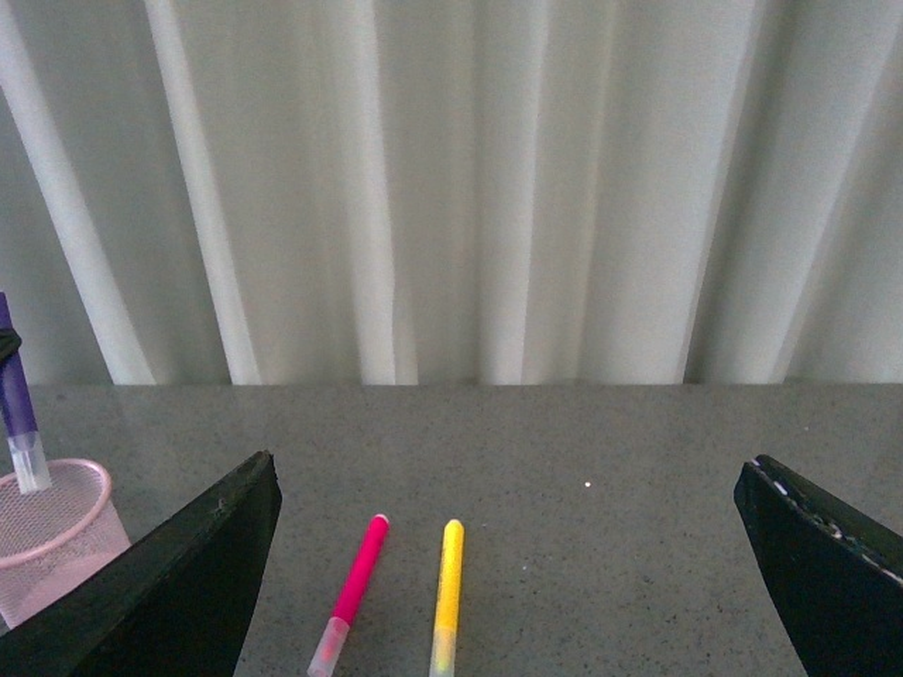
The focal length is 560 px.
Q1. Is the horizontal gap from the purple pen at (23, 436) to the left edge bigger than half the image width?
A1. no

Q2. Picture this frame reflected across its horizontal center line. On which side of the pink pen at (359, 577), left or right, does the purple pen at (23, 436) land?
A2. left

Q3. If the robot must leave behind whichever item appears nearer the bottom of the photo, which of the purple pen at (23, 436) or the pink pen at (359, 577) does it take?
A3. the purple pen

